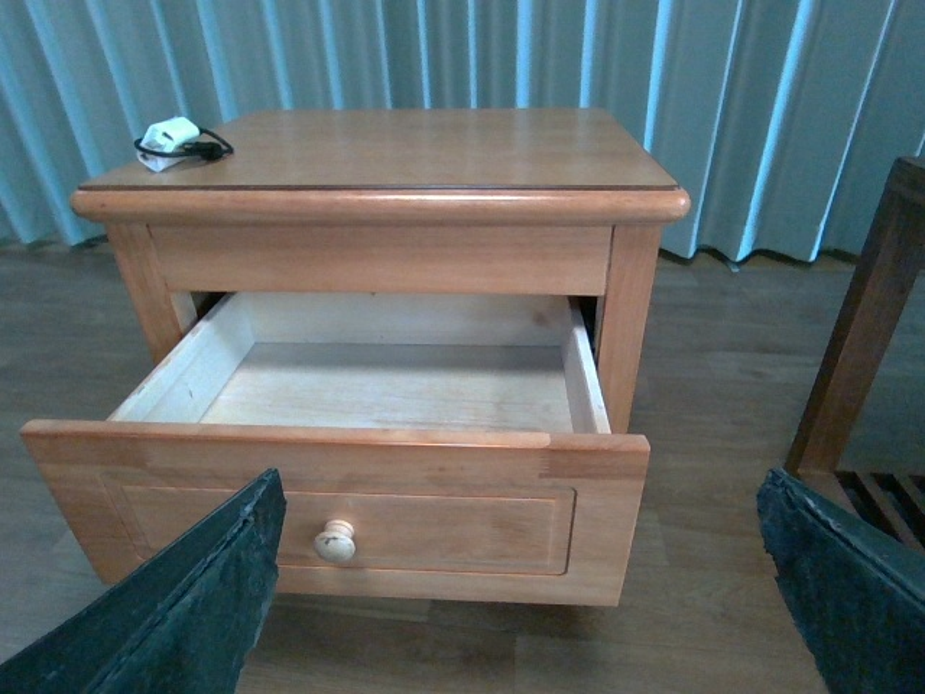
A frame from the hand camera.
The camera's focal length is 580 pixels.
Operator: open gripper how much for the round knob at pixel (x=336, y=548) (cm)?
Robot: ~2.3 cm.
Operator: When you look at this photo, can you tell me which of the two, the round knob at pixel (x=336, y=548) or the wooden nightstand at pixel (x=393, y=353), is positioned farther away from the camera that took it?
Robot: The wooden nightstand.
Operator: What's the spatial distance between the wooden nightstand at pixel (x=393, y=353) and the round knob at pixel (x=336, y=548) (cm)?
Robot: ~28.5 cm.
